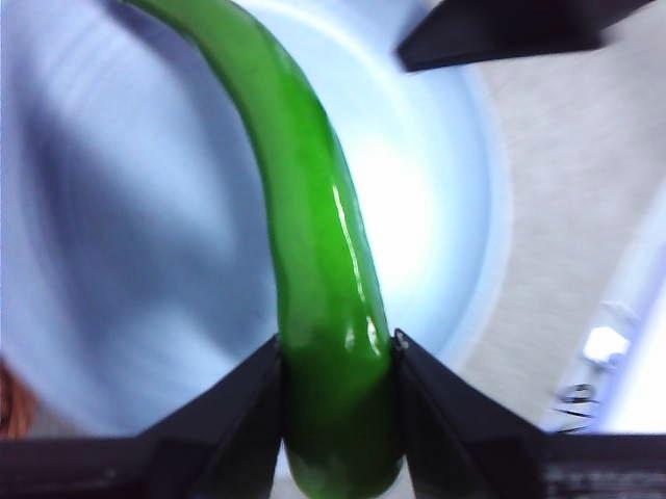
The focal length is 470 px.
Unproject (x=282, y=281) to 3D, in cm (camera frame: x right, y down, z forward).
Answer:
(-1.5, 0.8, 12.1)

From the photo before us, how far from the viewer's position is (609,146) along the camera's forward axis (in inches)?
14.32

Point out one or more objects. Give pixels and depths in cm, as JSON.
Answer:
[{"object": "pepper", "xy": [313, 239], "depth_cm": 11.8}]

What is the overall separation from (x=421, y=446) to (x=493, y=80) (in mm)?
316

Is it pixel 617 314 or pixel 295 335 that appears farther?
pixel 617 314

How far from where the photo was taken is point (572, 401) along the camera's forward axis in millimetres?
311

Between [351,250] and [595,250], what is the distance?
284mm

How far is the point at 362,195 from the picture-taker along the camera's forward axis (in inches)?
11.29

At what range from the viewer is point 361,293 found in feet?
0.379

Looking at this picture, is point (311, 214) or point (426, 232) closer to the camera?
point (311, 214)

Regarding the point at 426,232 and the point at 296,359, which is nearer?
the point at 296,359

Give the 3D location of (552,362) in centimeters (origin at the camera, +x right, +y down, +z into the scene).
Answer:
(13.9, 7.4, 31.2)

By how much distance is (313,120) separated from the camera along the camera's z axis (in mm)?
134

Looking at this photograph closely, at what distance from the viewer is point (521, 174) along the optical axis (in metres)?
0.339

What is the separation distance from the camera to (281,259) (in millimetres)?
121

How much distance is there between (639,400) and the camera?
1.059 feet

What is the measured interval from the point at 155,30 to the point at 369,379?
19.4cm

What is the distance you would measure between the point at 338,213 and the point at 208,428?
0.202 feet
